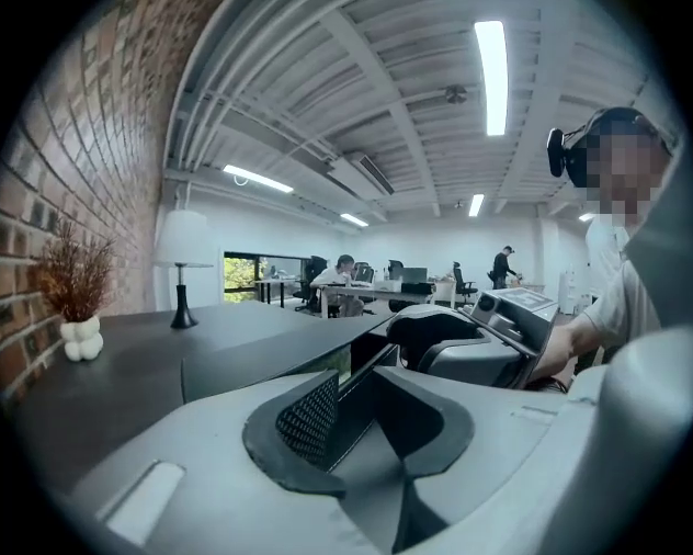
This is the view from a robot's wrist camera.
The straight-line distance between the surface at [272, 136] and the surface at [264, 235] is 228.8 centimeters.
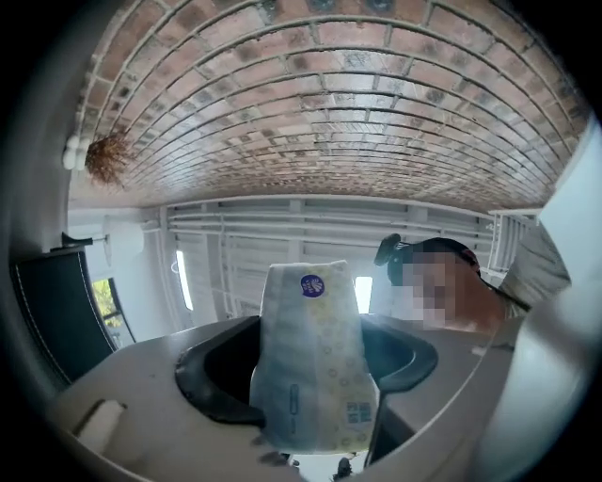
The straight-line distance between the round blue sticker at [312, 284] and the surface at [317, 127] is 50.5 centimeters.
